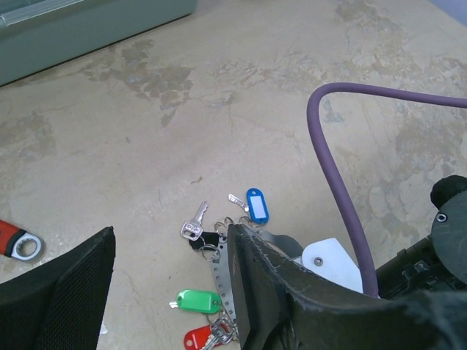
Looking at the image, the key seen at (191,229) is positioned relative to the green tag seen at (202,301) in this vertical direction: up.
Direction to move the gripper sideways, away from the red tag seen at (200,335): left.
In camera directions, the green tag seen at (202,301) must be moved to the blue tag seen at (258,210) by 0.07 m right, 0.09 m up and 0.05 m forward.
the on-screen vertical direction for getting the red tag seen at (200,335) to the blue tag seen at (258,210) is up
